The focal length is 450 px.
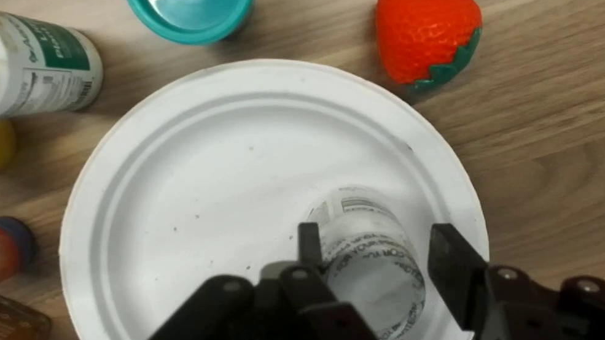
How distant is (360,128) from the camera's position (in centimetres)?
22.1

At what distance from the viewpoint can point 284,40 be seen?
22.6cm

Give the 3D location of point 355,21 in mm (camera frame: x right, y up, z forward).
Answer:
(26, 73, 224)

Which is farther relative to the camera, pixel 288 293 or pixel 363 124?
pixel 363 124

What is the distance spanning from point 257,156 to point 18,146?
128mm

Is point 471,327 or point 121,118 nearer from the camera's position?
point 471,327

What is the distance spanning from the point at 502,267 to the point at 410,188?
0.104m

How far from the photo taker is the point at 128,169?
225 mm

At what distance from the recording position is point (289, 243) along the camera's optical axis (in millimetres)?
246

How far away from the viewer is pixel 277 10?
0.224 m

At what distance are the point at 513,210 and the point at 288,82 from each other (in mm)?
137

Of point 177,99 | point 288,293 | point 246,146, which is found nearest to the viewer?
point 288,293

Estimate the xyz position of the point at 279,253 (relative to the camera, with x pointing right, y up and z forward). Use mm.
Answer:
(-13, -47, 247)

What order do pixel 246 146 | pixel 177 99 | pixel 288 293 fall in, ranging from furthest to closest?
pixel 246 146, pixel 177 99, pixel 288 293

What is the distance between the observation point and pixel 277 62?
21.0 centimetres

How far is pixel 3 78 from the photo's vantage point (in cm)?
15.8

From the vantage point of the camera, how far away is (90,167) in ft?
0.726

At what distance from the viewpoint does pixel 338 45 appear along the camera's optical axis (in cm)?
22.6

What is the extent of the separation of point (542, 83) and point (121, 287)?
244 millimetres

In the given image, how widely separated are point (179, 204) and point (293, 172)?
64 mm

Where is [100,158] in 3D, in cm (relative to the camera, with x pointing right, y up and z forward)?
(-9.9, 0.6, 22.1)

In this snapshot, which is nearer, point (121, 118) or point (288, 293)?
point (288, 293)

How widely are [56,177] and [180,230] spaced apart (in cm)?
7.3
